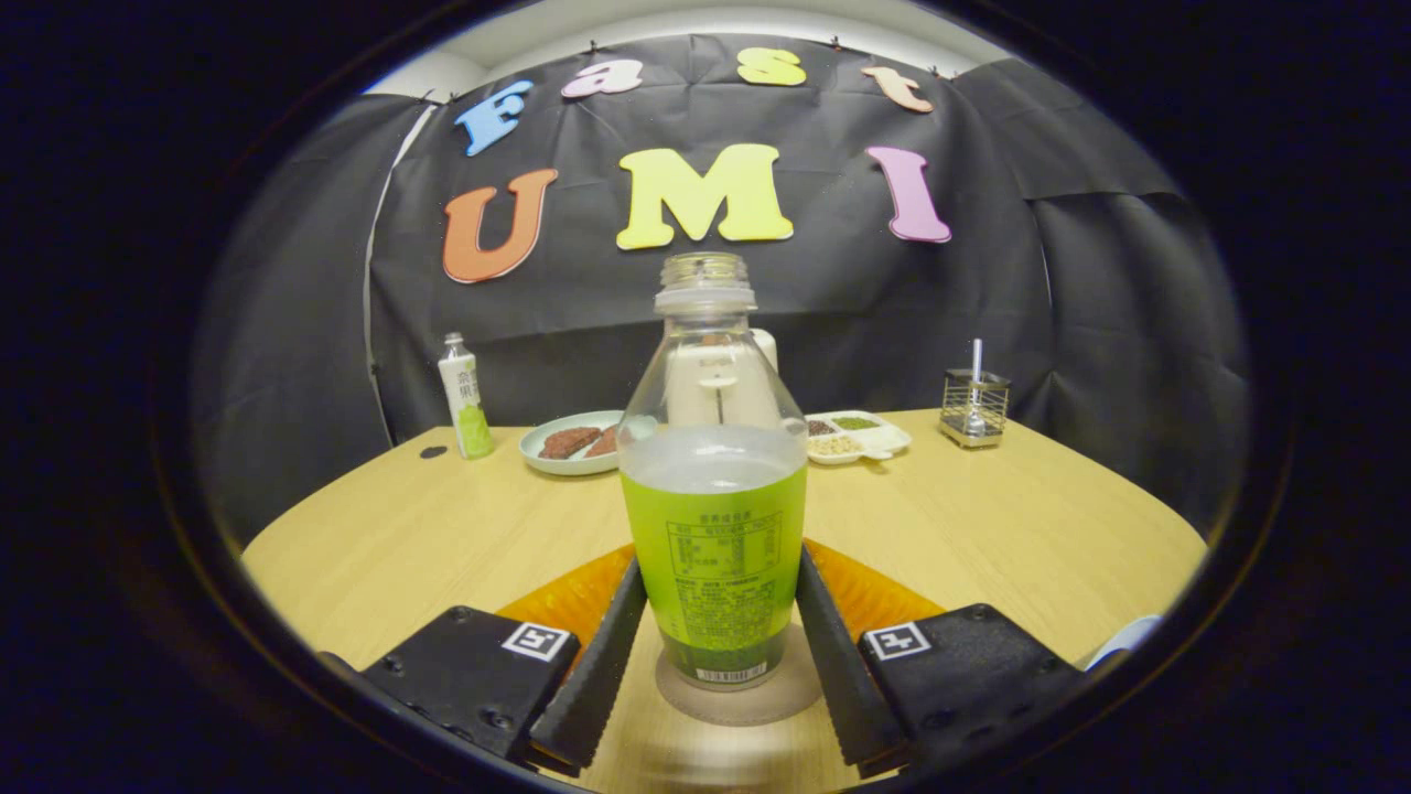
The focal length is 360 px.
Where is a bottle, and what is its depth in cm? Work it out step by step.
Location: (712, 431)
Opposite edges: (621, 471), (805, 471)
Apparent size = 805 - 621 = 184 px
Real size ≈ 5.7 cm
Distance from the camera = focal length * real size / apparent size = 360 * 5.7 / 184 = 11.2 cm
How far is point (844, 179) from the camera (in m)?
0.552
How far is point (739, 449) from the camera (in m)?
0.100
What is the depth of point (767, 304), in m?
0.608
